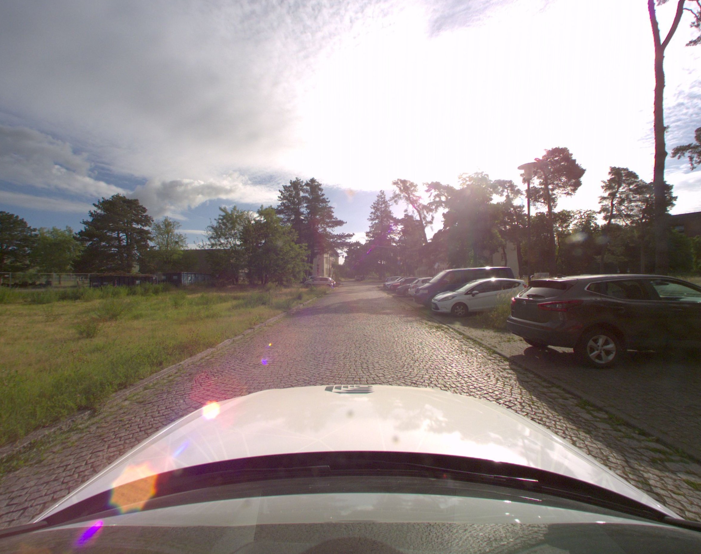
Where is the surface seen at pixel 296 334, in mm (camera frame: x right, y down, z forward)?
(-1468, 1523, 7794)

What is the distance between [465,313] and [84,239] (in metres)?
67.9

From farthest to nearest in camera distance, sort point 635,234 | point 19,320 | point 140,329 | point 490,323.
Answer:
point 635,234
point 19,320
point 490,323
point 140,329

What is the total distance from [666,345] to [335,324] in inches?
287

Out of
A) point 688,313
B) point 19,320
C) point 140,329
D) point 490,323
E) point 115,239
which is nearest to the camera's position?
point 688,313

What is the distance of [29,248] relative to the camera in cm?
6377

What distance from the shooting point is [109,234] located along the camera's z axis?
182 feet

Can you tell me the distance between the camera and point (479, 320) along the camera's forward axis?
1000 centimetres

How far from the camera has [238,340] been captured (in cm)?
742

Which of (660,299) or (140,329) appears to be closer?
(660,299)

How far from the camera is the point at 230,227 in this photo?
1370 inches

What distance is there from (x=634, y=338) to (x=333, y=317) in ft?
27.0

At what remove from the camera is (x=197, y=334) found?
7.07 metres

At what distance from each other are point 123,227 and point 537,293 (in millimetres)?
71644

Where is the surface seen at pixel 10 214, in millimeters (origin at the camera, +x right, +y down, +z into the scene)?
(-77985, -14096, 64840)

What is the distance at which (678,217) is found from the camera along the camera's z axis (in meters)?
46.4

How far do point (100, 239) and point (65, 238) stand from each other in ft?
53.3

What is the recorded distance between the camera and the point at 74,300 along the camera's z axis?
16614mm

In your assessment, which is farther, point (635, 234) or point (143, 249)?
point (143, 249)

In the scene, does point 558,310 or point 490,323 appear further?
point 490,323

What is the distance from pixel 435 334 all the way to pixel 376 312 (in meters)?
4.51

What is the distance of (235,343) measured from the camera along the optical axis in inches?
280

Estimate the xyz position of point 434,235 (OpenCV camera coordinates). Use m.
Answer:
(11.28, -5.55, 39.72)
